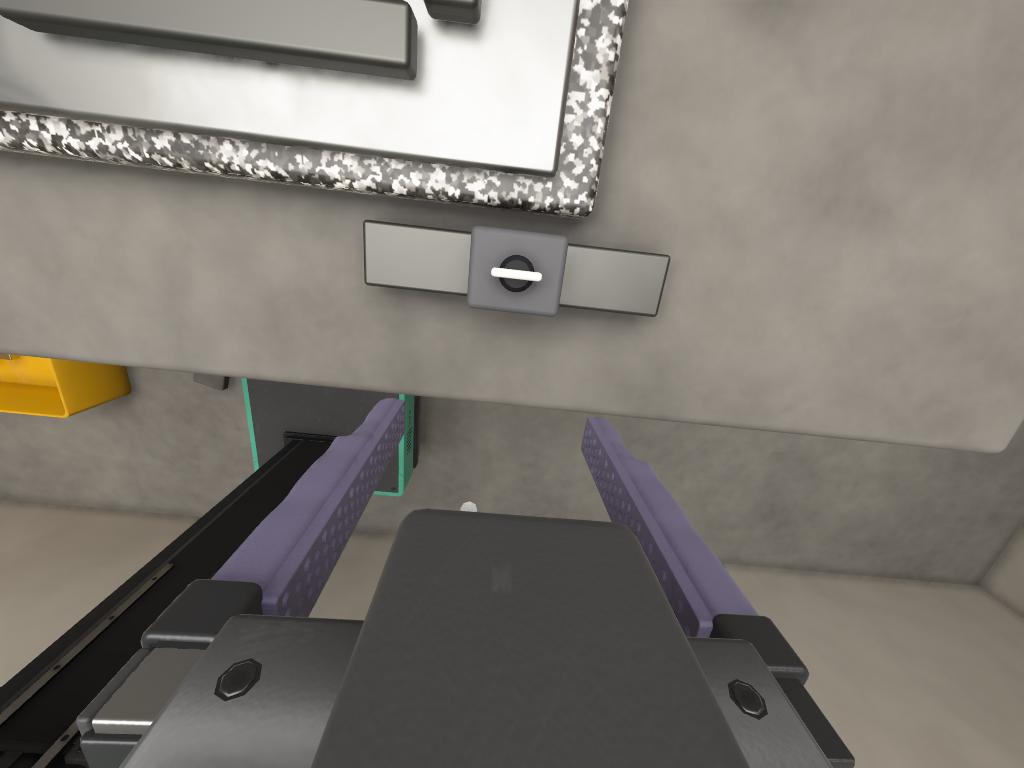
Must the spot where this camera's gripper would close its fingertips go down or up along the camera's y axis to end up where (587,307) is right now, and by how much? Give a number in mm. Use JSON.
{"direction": "up", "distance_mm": 76}

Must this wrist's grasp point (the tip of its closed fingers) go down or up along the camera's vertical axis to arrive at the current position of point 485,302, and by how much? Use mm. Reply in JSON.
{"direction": "up", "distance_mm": 71}

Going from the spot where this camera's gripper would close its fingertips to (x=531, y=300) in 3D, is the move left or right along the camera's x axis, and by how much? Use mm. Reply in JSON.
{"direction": "right", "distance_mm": 20}

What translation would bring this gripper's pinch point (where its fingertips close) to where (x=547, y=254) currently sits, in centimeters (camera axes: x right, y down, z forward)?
(2.9, -9.8, 5.8)

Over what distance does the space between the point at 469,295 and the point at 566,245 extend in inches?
2.65

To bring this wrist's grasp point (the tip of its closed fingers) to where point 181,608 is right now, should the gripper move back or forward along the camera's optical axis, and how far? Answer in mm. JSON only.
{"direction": "back", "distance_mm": 107}

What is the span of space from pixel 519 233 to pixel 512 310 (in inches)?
1.82

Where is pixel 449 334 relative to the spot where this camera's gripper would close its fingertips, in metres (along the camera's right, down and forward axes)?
(-0.045, -0.060, 0.142)

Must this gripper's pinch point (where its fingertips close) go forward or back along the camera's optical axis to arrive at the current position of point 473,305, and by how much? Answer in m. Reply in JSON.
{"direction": "forward", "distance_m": 0.069}

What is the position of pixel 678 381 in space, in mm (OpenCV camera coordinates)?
(146, -2, 323)

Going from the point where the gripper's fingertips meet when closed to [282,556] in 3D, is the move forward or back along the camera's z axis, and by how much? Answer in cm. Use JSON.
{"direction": "back", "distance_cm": 9.2}

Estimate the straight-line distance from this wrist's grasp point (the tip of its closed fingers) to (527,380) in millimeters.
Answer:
158

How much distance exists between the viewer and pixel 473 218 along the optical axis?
27.9 centimetres

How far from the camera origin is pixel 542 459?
48.91 inches

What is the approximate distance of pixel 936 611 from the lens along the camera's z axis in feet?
4.22

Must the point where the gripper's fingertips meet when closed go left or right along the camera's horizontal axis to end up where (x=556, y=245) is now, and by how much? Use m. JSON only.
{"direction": "right", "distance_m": 0.034}

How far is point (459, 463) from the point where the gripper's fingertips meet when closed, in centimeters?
112.2

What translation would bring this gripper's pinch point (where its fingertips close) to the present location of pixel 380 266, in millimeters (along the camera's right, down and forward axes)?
(-87, -103, 98)

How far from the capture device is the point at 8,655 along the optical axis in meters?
0.86

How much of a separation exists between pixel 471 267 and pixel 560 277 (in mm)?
56
